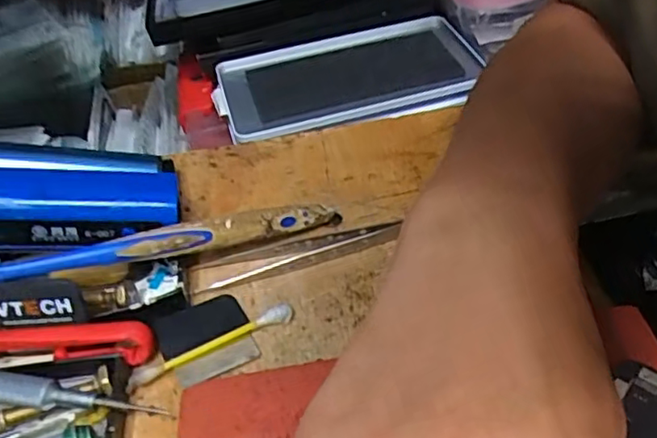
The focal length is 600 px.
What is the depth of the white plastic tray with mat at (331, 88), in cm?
43.9
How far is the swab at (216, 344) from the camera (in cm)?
26.9
